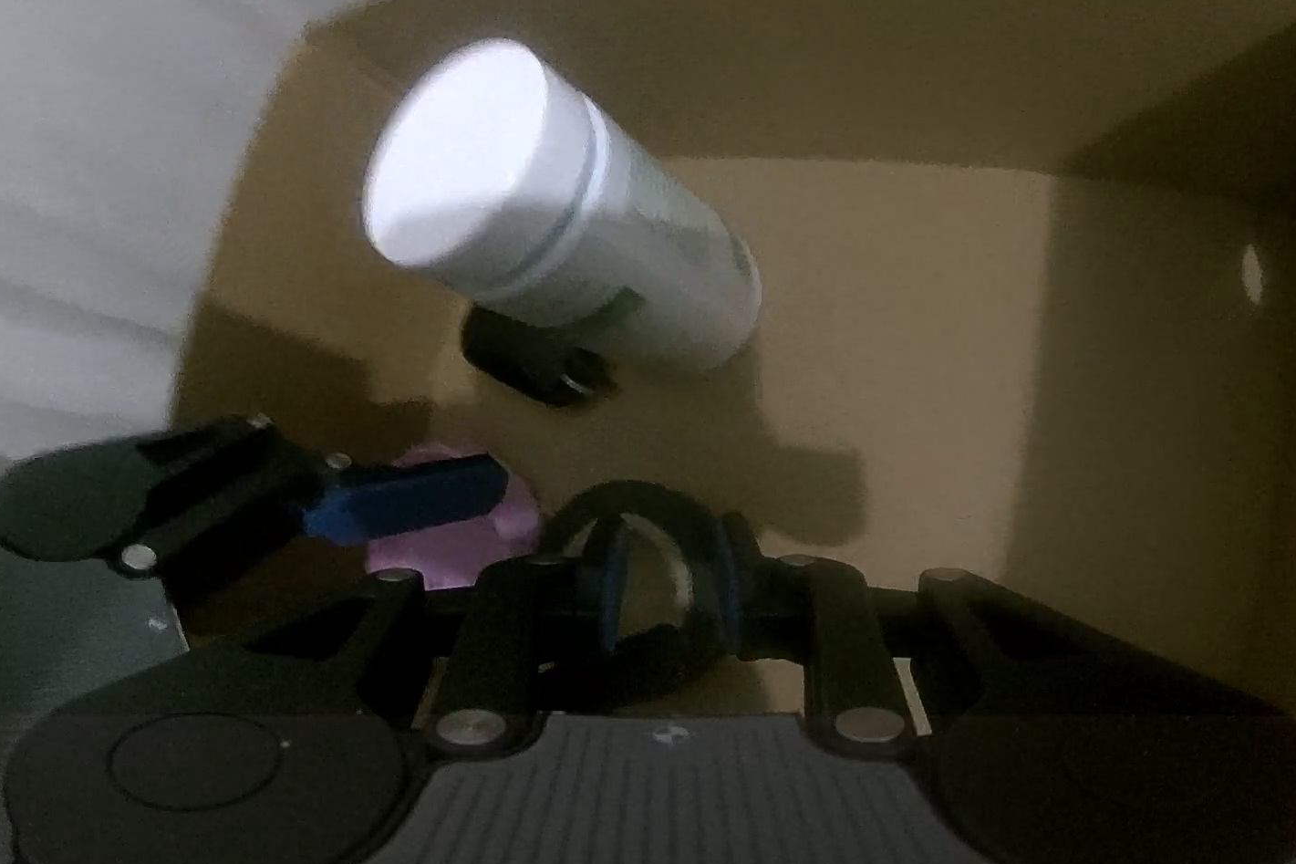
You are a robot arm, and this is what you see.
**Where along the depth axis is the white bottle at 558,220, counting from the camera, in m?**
Maybe 0.120 m.

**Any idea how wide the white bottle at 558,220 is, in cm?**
Probably around 4.5 cm.

